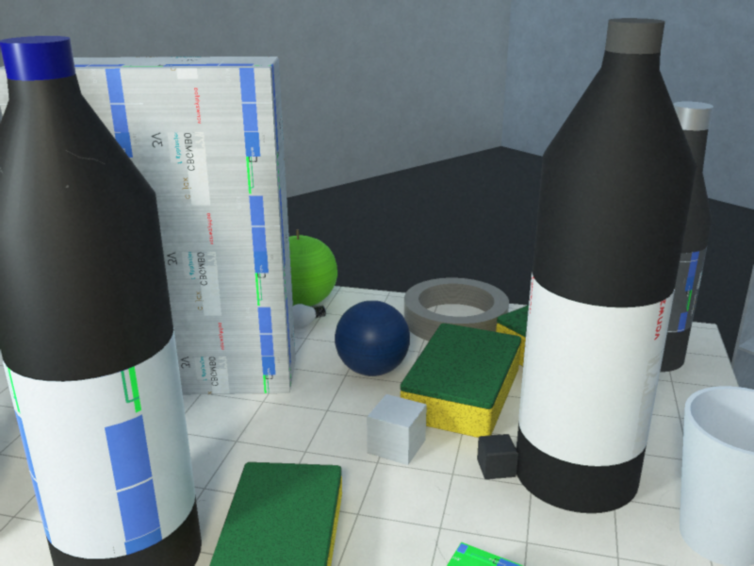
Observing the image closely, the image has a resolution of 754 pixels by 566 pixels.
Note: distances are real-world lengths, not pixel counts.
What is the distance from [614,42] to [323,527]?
1.082 feet

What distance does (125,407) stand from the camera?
384 millimetres

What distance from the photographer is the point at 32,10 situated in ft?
8.71

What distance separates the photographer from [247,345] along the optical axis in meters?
0.62

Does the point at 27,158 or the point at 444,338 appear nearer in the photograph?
the point at 27,158

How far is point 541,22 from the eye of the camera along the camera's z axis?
407.0 cm

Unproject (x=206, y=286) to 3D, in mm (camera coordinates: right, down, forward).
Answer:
(-136, 3, 594)

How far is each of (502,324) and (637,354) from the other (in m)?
0.23

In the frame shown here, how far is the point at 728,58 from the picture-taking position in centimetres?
335.7

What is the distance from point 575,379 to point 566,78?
387.0 centimetres

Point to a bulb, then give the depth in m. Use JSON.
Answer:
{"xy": [306, 314], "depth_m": 0.734}

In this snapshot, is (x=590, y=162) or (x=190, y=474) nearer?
(x=590, y=162)

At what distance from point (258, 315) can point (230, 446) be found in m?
0.11

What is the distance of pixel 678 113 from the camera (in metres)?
0.60

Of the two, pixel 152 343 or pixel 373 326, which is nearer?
pixel 152 343

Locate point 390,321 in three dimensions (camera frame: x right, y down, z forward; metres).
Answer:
(0.012, 0.032, 0.633)

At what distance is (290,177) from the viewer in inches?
141.94

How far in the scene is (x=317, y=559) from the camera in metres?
0.43
